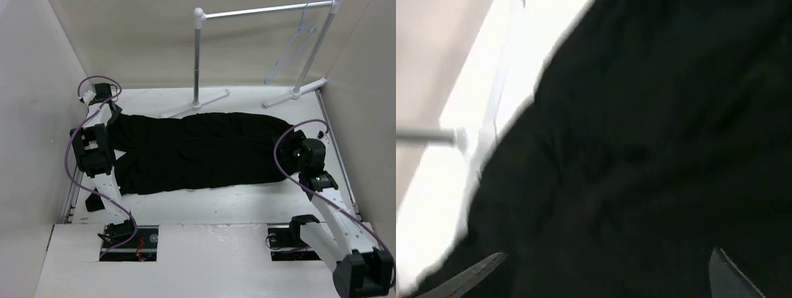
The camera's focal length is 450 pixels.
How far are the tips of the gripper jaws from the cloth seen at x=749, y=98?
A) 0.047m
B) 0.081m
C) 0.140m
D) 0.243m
C) 0.140m
